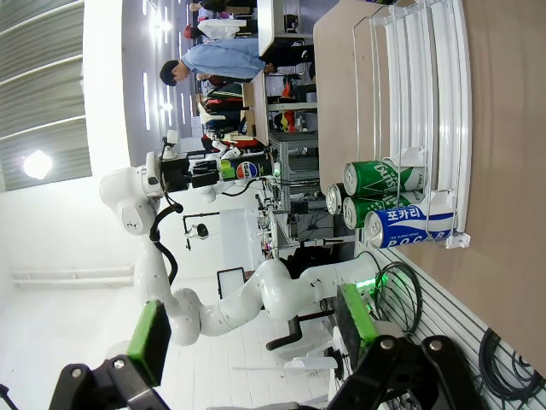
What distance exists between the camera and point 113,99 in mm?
3525

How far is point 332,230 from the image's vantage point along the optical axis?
3727 millimetres

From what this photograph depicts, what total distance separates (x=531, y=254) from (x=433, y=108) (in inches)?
10.42

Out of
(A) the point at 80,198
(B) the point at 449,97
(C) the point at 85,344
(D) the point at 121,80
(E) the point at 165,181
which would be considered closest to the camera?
(B) the point at 449,97

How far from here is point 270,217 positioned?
2884mm

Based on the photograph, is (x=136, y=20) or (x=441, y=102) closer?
(x=441, y=102)

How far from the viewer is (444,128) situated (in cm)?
40.7

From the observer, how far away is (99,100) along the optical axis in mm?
3466

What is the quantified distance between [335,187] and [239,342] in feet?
9.767

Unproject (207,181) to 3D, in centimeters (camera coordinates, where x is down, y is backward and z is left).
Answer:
(-7.1, -70.3, 15.3)

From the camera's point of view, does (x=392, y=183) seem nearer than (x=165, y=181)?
Yes

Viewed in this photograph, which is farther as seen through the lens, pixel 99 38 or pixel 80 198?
pixel 80 198

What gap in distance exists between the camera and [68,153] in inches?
140.36

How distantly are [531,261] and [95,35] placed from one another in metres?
4.615

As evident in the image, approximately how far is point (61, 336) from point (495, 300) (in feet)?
13.866

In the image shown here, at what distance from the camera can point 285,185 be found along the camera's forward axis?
261.4 cm

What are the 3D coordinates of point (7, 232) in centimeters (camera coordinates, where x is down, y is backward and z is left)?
(32.6, -355.4, 421.5)

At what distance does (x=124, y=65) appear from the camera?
3460 mm

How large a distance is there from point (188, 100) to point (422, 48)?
635.7cm

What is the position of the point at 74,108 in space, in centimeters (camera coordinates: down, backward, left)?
(-139.0, -338.8, 268.4)

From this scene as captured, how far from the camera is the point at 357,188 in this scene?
449 millimetres

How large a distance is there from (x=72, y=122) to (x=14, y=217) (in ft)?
5.896

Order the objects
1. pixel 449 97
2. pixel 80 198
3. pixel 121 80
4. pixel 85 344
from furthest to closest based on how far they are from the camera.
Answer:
pixel 80 198 → pixel 121 80 → pixel 85 344 → pixel 449 97
